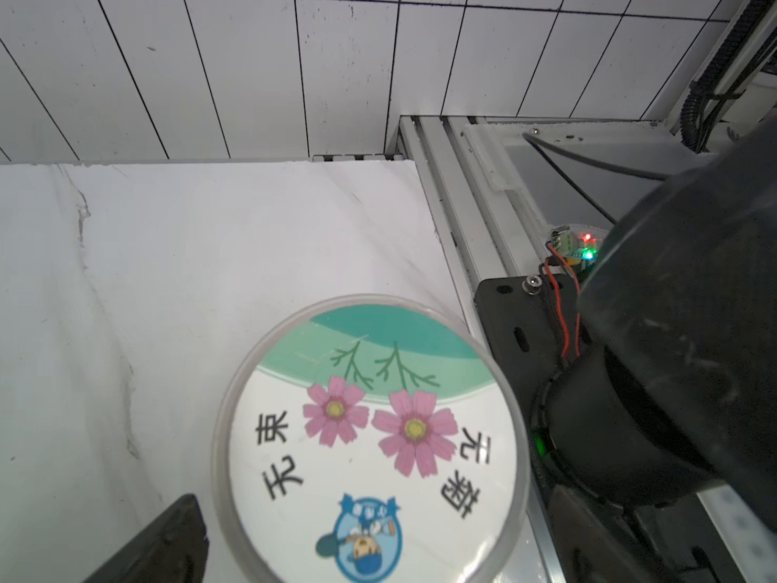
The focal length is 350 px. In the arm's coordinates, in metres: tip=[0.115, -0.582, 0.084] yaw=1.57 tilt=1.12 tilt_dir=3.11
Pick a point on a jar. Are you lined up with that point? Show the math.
Jar: at (368, 452)
Where the gripper would land if lowered straight down: (371, 505)
Error right in the picture: about -0.002 m
Error up in the picture: about 0.008 m
Picture right, in the arm's axes = (cos(yaw), sin(yaw)) = (cos(1.57), sin(1.57)) = (0.001, 1.000)
Picture up, in the arm's axes = (-sin(yaw), cos(yaw)) = (-1.000, 0.001)
Move = error right * picture right + error up * picture up = -0.002 * (0.001, 1.000) + 0.008 * (-1.000, 0.001) = (-0.008, -0.002) m
Target = tip + move = (0.115, -0.582) + (-0.008, -0.002) = (0.107, -0.584) m
Length of the move = sqrt((-0.008)^2 + (-0.002)^2) = 0.008 m
Lined up (within 0.02 m)? 0.008 < 0.02, so yes
